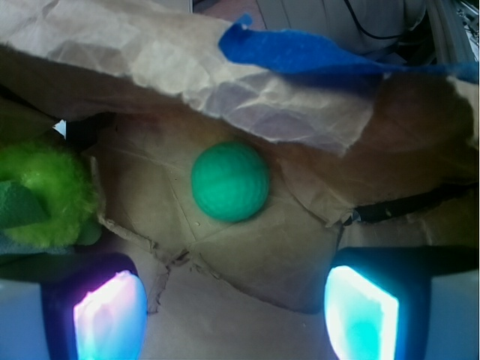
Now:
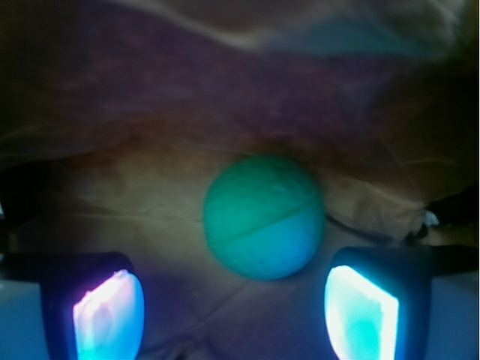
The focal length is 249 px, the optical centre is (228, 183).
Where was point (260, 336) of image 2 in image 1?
[232, 258]
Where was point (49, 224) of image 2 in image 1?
[102, 153]
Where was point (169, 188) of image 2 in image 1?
[193, 149]
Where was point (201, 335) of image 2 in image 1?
[195, 249]
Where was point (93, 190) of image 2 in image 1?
[139, 136]
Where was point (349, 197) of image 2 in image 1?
[312, 189]
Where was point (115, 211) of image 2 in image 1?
[152, 156]
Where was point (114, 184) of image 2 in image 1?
[155, 136]
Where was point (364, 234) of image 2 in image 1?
[314, 214]
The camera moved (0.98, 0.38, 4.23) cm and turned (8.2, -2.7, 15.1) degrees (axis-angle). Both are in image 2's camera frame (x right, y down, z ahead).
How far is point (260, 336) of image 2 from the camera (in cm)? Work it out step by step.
Same point in image 1: (232, 258)
Lens distortion: small
Corrected for the turn = (232, 258) rotated by (-8.2, 2.7, -15.1) degrees = (270, 293)
Parallax in y = 293 - 336 = -43 px
Pixels from centre = 293 - 183 = 110 px
Depth = (focal length × move down - pixels from centre × move ahead) / parallax = (249 × 0.38 - 110 × 4.23) / (-43) = (94.62 - 465.3) / (-43) = -370.68 / (-43) = 8.6 cm
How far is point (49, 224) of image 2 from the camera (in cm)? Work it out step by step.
Same point in image 1: (102, 153)
Lens distortion: too large to triangulate
Depth ≈ 9.8 cm
